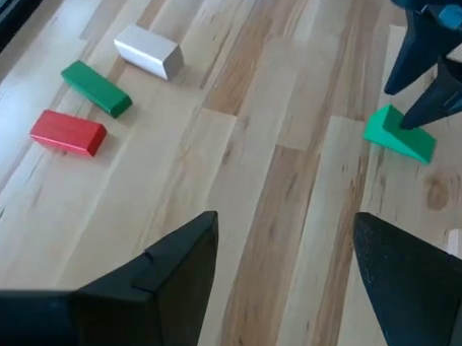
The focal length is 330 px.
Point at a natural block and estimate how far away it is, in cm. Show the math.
Location: (148, 52)
Edge pixels: (118, 35), (182, 67)
Span in pixels = √((182 − 118)² + (67 − 35)²) = 72 px
Physical span ≈ 7.0 cm
Distance = focal length × physical span ÷ span in pixels = 330 × 7.0 ÷ 72 = 32.1 cm
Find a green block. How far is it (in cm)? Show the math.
Location: (400, 135)
Edge pixels: (368, 118), (435, 145)
Span in pixels = √((435 − 368)² + (145 − 118)²) = 72 px
Physical span ≈ 6.8 cm
Distance = focal length × physical span ÷ span in pixels = 330 × 6.8 ÷ 72 = 31.2 cm
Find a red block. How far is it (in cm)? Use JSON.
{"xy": [68, 133], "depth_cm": 30.2}
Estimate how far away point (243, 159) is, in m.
0.308
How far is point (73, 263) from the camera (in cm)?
26.7
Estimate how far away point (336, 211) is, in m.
0.289
